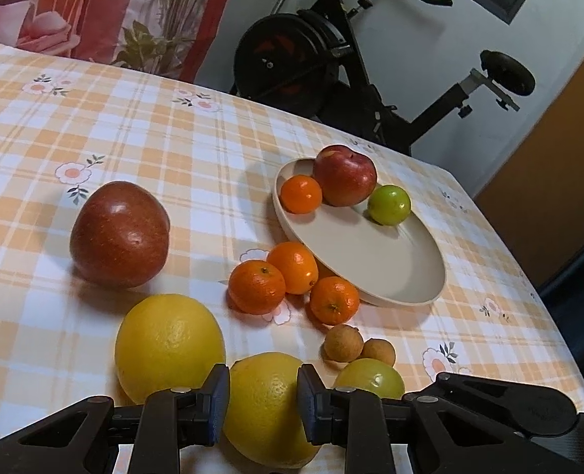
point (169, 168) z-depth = 0.327 m
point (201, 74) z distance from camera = 1.552 m
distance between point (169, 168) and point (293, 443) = 0.265 m
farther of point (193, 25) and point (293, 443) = Point (193, 25)
